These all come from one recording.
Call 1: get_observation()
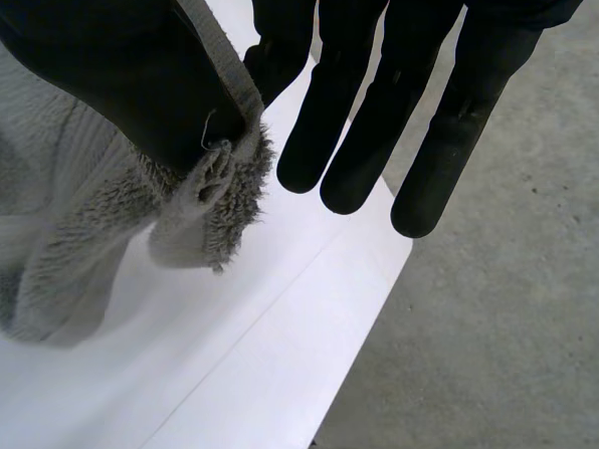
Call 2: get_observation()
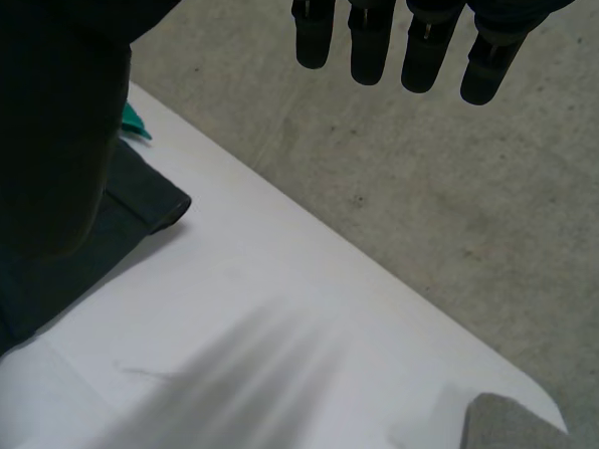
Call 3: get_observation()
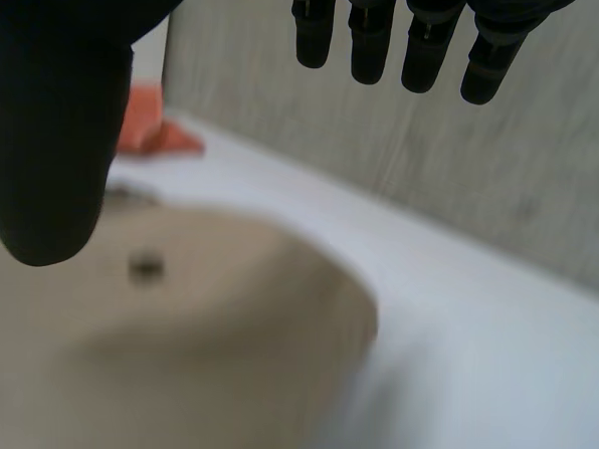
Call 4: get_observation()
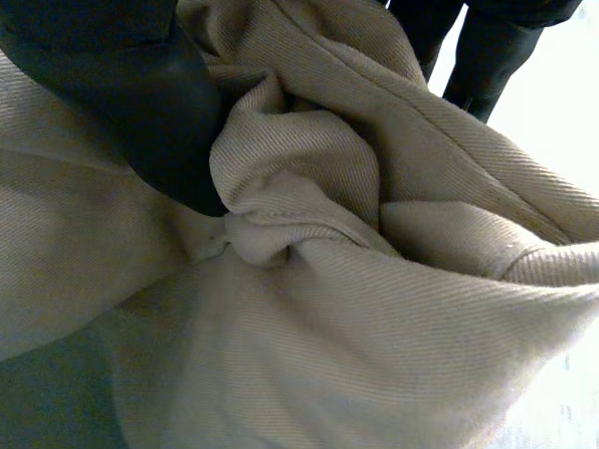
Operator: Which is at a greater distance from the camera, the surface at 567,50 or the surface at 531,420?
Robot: surface at 567,50
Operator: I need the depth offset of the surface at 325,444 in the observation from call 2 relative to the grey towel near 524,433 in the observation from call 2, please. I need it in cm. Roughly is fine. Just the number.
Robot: -7
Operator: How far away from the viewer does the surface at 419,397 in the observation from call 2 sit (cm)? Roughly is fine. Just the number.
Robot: 42
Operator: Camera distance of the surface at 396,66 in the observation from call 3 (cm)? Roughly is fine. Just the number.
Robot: 62
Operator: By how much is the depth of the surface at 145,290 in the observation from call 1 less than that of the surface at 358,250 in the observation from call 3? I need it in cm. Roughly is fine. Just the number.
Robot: 14
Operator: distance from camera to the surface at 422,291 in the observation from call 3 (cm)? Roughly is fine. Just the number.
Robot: 40
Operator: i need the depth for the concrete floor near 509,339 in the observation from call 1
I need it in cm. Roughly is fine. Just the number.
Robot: 75
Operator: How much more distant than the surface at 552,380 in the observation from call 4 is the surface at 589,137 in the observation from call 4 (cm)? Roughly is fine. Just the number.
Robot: 12
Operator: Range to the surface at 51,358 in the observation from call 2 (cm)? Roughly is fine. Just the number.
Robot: 24
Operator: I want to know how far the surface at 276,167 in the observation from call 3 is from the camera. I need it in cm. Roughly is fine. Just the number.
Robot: 70
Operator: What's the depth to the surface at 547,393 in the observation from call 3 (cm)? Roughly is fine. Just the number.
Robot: 30
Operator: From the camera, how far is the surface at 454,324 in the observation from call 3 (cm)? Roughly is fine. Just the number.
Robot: 36
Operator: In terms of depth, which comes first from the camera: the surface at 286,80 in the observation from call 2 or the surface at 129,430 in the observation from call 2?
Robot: surface at 129,430 in the observation from call 2
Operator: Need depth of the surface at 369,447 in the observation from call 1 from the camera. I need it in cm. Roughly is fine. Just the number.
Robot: 109
